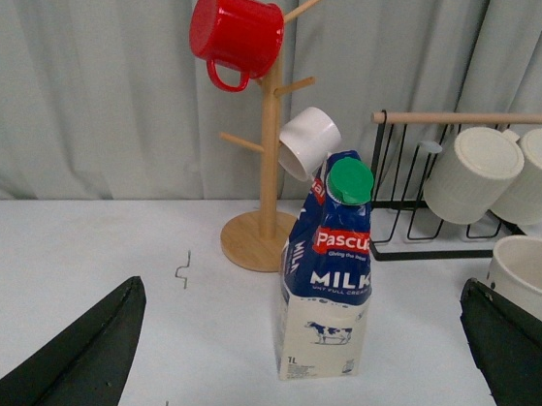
[INFO] the surface at (271, 316) depth value: 42 cm
[INFO] the surface at (17, 113) depth (from camera): 50 cm
[INFO] the surface at (111, 244) z-depth: 52 cm
[INFO] the surface at (524, 141) distance to camera: 45 cm
[INFO] depth of the surface at (47, 107): 50 cm
[INFO] lens-to-surface at (214, 178) distance: 59 cm
[INFO] distance the surface at (271, 316) to the surface at (214, 178): 25 cm
[INFO] range the surface at (47, 107) to the surface at (111, 244): 20 cm
